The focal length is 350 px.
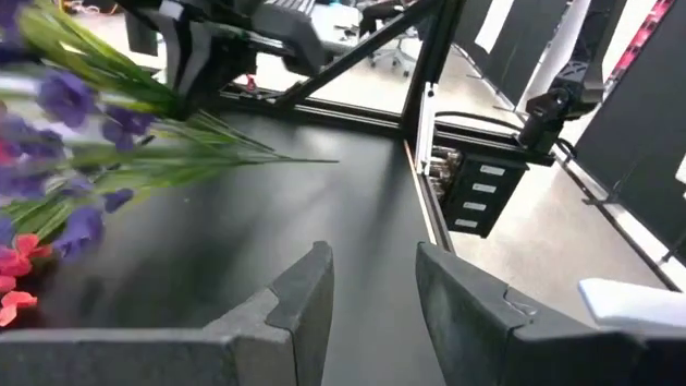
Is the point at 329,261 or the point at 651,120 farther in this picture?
the point at 651,120

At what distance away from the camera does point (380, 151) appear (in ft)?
1.867

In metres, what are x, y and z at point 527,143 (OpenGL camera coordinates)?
(0.336, 0.090, -0.637)

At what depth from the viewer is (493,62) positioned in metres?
3.913

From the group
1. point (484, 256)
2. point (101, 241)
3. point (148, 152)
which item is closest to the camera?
point (148, 152)

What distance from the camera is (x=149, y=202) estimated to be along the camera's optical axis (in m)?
0.375

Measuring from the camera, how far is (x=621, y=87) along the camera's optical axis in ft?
7.570

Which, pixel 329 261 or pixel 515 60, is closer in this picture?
pixel 329 261

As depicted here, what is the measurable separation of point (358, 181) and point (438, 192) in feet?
0.826

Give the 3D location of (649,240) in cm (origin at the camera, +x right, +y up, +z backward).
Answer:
(177.2, -27.3, -200.5)

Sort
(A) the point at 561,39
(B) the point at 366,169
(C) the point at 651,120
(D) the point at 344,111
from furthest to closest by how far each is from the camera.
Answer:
1. (A) the point at 561,39
2. (C) the point at 651,120
3. (D) the point at 344,111
4. (B) the point at 366,169

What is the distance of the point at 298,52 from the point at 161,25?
113mm

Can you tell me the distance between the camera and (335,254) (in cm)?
36.7

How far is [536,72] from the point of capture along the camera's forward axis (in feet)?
10.952

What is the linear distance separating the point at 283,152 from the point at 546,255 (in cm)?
170.8

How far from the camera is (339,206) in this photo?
17.09 inches

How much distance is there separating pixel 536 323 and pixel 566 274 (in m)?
1.958

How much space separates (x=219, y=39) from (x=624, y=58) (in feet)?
9.632

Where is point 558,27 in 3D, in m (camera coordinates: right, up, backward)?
(1.919, 1.474, -3.114)

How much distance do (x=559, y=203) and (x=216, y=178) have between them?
2.354 m

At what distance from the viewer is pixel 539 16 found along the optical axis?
329.5 cm

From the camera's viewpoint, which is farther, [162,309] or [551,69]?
[551,69]

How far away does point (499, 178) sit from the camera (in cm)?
64.5
